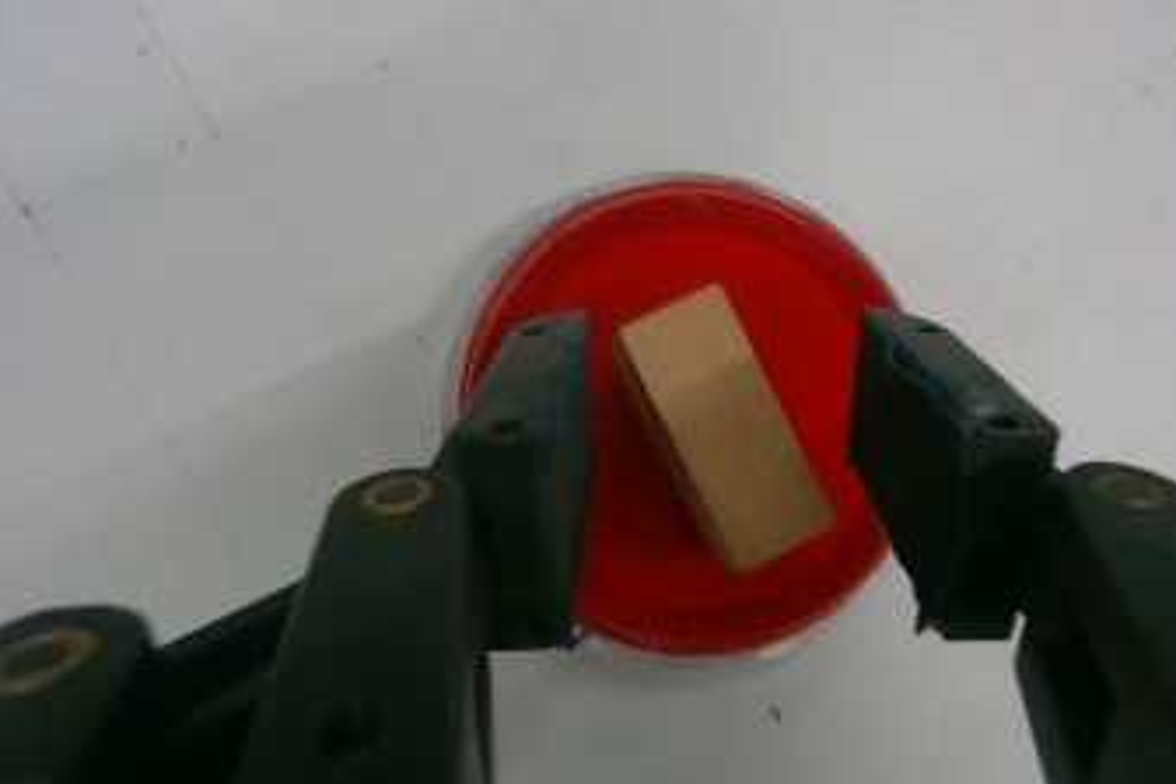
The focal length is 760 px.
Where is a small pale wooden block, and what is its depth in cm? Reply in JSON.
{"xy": [694, 379], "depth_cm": 9.7}
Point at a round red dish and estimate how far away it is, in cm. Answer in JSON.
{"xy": [663, 236], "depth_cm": 12.3}
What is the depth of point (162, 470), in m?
0.12
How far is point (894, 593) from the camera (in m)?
0.14
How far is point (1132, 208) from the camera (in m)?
0.15
